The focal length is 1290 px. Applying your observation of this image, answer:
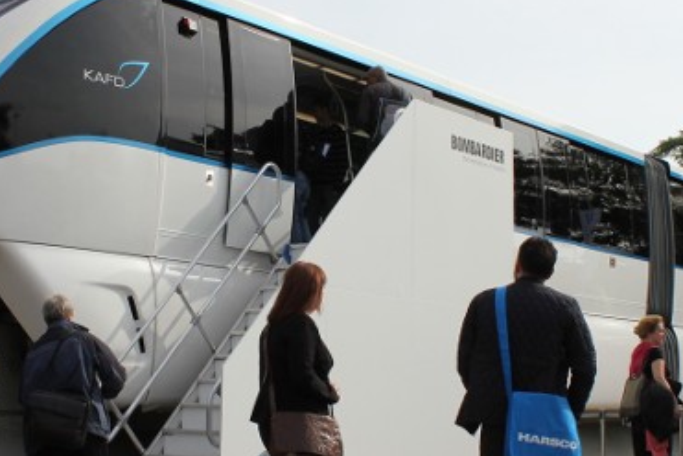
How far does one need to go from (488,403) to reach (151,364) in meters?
3.71

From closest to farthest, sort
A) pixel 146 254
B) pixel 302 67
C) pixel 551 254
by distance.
1. pixel 551 254
2. pixel 146 254
3. pixel 302 67

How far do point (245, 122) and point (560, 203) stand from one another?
642cm

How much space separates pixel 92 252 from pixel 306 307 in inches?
121

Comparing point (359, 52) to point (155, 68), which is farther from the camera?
point (359, 52)

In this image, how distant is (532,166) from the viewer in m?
15.3

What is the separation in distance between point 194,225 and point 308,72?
214 centimetres

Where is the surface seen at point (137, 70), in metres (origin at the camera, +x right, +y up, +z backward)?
(-1.52, 1.17, -9.52)

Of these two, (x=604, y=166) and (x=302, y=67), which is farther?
(x=604, y=166)

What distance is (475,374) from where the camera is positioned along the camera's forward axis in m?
6.54

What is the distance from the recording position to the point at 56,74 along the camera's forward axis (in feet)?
29.4

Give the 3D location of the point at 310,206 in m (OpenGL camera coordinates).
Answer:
(-0.27, 0.19, -11.22)

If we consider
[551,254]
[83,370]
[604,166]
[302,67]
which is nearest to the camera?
[551,254]

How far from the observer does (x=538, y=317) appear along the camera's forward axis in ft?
21.0

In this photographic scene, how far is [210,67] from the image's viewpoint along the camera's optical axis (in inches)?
402

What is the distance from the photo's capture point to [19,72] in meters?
8.75

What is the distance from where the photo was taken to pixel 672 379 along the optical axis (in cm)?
1222

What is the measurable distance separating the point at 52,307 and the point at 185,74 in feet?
8.07

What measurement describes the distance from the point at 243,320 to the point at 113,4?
100 inches

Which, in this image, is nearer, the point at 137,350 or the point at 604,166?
the point at 137,350

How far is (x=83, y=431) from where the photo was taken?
801 centimetres

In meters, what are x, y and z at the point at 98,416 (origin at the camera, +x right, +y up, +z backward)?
(-1.57, -1.22, -8.28)

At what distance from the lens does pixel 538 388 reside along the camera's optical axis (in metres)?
6.36
